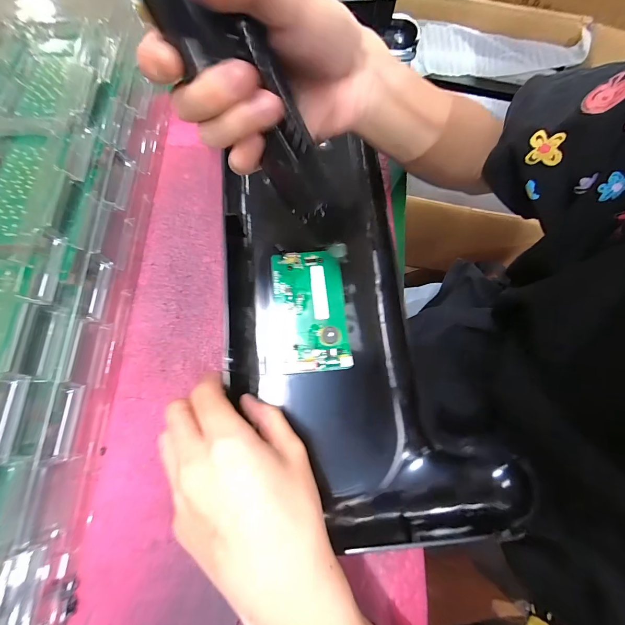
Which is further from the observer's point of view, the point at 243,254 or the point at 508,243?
the point at 508,243

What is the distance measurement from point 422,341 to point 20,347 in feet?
1.351

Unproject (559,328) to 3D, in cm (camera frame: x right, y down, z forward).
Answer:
(23.4, 1.5, 30.2)

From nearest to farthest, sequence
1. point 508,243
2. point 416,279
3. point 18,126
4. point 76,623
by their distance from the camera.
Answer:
point 76,623 < point 18,126 < point 508,243 < point 416,279

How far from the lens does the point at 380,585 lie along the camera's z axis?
9.01 inches

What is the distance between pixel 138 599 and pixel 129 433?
0.366 feet

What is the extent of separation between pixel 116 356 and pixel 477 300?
1.391 feet

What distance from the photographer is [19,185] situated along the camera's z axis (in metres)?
0.259

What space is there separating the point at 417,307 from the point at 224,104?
419 millimetres

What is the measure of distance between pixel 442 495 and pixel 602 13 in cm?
135.1

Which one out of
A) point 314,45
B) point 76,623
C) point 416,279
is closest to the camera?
point 314,45

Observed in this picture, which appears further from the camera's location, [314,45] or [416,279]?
[416,279]

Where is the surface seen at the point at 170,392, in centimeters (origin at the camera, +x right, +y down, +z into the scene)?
(-11.8, 6.6, 26.4)

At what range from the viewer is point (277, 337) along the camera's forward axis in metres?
0.272

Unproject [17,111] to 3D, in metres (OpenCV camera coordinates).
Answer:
(-0.255, -0.174, 0.276)

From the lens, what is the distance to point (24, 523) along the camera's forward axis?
0.682 feet

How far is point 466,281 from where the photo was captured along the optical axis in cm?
45.5

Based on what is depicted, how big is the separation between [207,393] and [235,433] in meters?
0.038

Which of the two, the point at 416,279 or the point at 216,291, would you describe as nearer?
the point at 216,291

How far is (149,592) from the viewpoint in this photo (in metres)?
0.225

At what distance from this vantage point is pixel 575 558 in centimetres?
22.0

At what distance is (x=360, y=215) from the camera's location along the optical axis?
0.356 m

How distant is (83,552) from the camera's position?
0.773 ft
